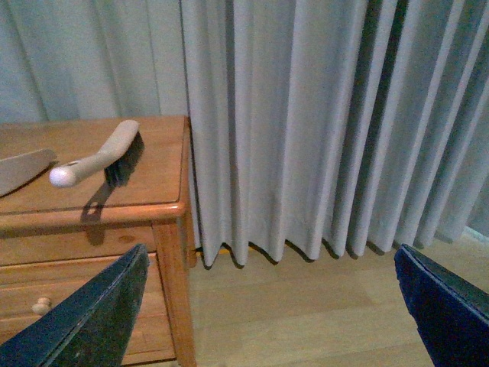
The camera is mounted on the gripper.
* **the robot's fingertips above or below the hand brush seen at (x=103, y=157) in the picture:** below
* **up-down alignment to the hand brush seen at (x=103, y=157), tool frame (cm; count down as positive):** 10.6
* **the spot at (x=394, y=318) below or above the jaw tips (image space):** below
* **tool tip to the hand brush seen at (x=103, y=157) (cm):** 38.6
